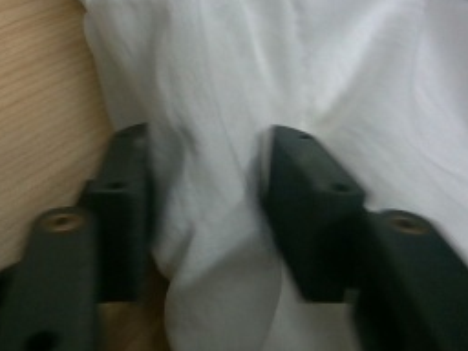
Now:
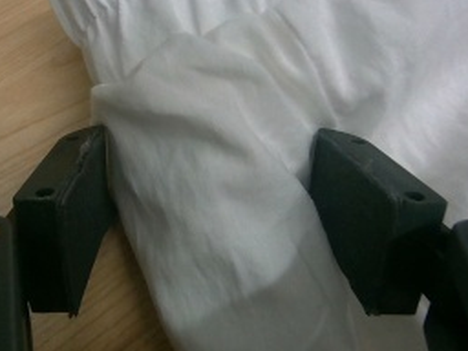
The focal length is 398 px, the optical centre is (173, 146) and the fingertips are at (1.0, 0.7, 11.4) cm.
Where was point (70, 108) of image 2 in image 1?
[25, 4]
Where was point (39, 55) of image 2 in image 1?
out of view
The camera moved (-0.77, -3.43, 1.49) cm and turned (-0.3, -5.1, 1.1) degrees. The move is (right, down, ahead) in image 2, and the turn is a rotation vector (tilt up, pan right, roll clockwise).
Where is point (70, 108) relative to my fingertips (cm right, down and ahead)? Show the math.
In image 1: (25, 4)
Lens distortion: small
Without the rotation = (25, 4) rotated by (0.3, 5.1, -1.1) degrees = (61, 8)
Shift in y = 8 − 108 = -100 px
Pixels from centre = 8 − 146 = -138 px
Depth = (focal length × move down − pixels from centre × move ahead) ÷ shift = (398 × (-3.43) − (-138) × 1.49) ÷ (-100) = (-1365.14 − (-205.62)) ÷ (-100) = -1159.52 ÷ (-100) = 11.6 cm
Right of the camera = (x − centre x) × depth ÷ focal length = (70 − 173) × 11.6 ÷ 398 = -3.0 cm
Down from the camera = (y − centre y) × depth ÷ focal length = (108 − 146) × 11.6 ÷ 398 = -1.1 cm
Offset = (right, down, depth) − fingertips = (-3.0, -1.1, 11.6) − (1.0, 0.7, 11.4) = (-4.0, -1.8, 0.2) cm
Between the fingers? maybe
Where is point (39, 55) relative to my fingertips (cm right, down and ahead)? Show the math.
In image 1: out of view, so can't triangulate
Depth ≈ 13.2 cm
Right of the camera = (x − centre x) × depth ÷ focal length = (39 − 173) × 13.2 ÷ 398 = -4.4 cm
Down from the camera = (y − centre y) × depth ÷ focal length = (55 − 146) × 13.2 ÷ 398 = -3.0 cm
Offset = (right, down, depth) − fingertips = (-4.4, -3.0, 13.2) − (1.0, 0.7, 11.4) = (-5.4, -3.7, 1.8) cm
Between the fingers? no
